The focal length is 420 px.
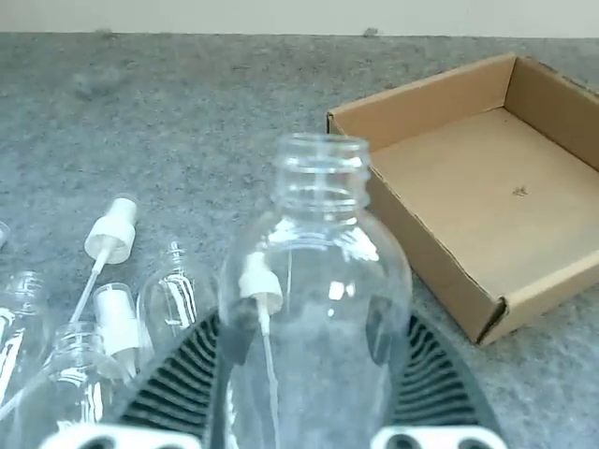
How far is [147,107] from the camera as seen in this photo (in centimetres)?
34.0

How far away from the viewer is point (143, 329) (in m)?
0.20

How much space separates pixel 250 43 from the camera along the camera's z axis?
403 millimetres

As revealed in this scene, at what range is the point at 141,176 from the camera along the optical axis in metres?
0.28

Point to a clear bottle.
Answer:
(318, 271)

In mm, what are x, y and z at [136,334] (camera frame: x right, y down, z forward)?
(-78, 49, 190)

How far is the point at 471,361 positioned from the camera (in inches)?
7.61

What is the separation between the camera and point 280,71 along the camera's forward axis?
0.37m

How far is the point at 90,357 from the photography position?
17.6 cm

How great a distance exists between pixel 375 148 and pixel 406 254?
94 millimetres

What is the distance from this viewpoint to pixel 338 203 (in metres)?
0.13

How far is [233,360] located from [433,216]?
0.17 m

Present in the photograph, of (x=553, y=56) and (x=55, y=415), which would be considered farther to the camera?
(x=553, y=56)

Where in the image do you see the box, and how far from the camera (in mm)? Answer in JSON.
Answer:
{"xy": [468, 179], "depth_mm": 271}

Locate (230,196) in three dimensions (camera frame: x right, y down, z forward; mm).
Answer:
(-51, -18, 270)

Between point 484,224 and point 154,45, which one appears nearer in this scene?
point 484,224

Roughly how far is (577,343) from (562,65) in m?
0.27

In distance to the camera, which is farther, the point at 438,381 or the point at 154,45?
the point at 154,45

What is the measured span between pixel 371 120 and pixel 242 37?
211 millimetres
